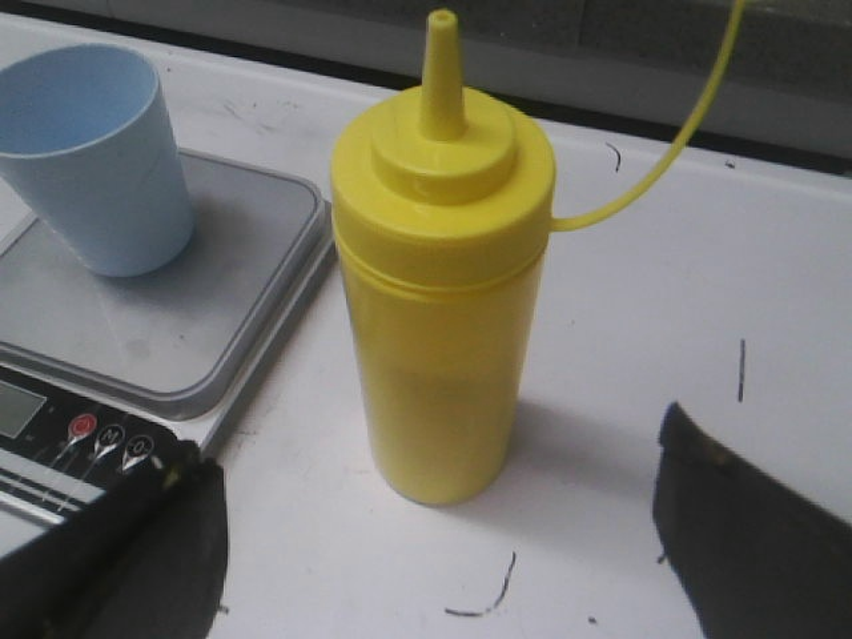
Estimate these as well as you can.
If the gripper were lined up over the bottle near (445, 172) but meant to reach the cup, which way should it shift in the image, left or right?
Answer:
Left.
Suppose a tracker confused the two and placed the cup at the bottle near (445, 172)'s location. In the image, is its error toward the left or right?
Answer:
Right.
